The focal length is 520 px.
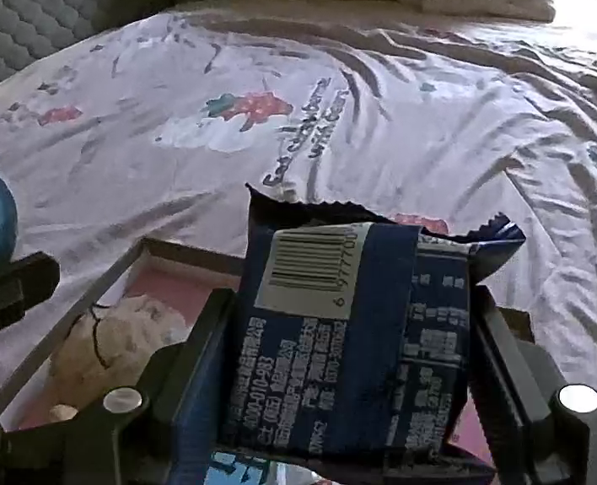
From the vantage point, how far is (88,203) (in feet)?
1.610

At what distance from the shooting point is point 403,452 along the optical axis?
0.290ft

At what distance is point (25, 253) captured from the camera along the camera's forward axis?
42.9 centimetres

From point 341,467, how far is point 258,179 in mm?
445

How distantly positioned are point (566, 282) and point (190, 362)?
0.376m

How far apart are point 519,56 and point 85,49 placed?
0.770m

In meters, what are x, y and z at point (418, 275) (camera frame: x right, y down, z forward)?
(0.023, 0.007, 0.100)

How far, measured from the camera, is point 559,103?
2.007ft

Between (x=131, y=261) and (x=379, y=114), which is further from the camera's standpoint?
(x=379, y=114)

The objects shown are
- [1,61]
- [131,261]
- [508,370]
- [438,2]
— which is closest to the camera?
[508,370]

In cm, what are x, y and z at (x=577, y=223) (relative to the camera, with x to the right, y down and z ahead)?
(26.1, -1.2, 43.8)

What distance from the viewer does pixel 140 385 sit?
91mm

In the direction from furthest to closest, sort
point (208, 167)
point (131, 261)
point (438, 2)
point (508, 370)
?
1. point (438, 2)
2. point (208, 167)
3. point (131, 261)
4. point (508, 370)

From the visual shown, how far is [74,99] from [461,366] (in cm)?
72.8

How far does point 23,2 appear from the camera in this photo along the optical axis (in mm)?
838

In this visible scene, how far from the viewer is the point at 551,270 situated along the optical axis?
15.62 inches

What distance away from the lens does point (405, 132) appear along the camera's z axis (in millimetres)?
582

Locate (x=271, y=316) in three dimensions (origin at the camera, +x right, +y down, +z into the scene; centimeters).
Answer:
(-0.6, 1.5, 10.7)

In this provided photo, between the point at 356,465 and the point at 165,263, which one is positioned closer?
the point at 356,465

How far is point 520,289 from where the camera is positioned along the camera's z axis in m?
0.384

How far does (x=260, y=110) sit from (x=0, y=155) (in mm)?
342

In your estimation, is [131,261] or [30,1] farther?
[30,1]

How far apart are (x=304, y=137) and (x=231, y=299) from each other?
1.573 feet
